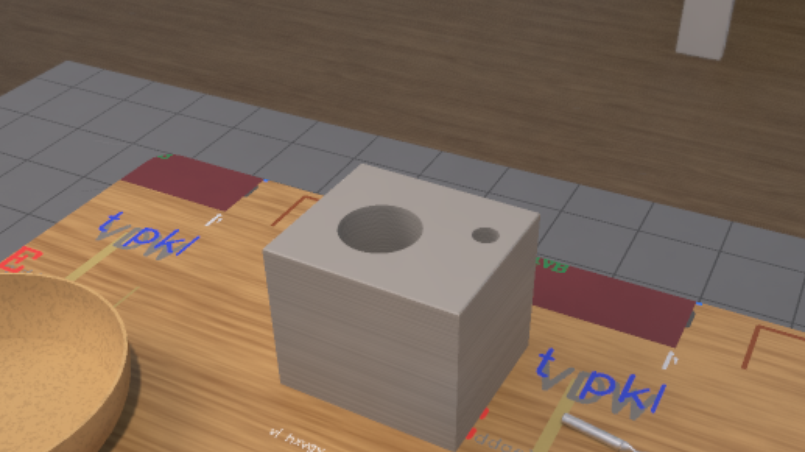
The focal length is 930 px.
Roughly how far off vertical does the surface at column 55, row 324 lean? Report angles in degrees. 31 deg
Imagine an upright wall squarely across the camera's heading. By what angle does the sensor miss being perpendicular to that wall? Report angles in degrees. 56 deg
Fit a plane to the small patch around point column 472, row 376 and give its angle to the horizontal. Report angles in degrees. 90 deg
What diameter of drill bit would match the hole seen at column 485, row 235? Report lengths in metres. 0.010 m
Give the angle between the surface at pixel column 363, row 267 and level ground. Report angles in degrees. 0 deg
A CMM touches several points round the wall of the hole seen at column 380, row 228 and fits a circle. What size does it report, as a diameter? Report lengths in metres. 0.031 m
